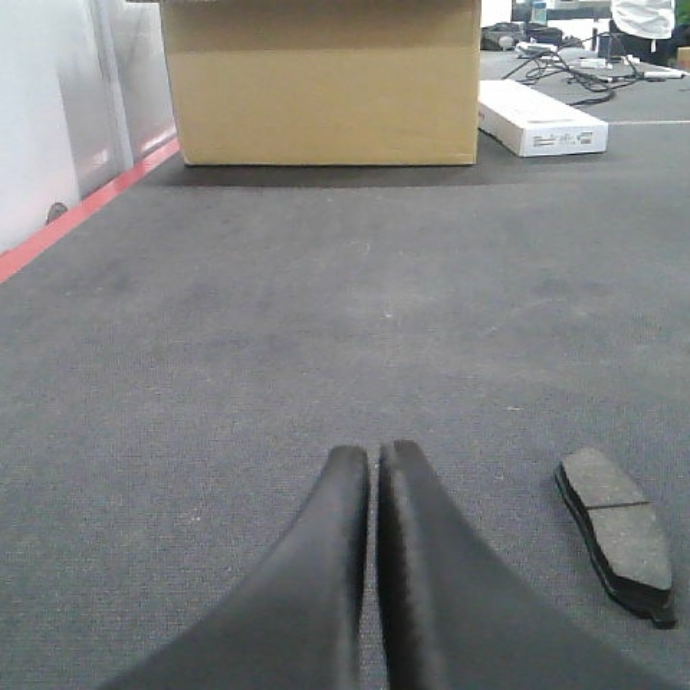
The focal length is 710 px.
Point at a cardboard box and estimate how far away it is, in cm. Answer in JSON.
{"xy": [291, 82], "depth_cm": 103.6}
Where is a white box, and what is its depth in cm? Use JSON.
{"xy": [536, 125], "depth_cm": 111.7}
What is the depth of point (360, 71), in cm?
102.3
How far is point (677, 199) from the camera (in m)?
0.882
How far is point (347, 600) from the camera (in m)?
0.080
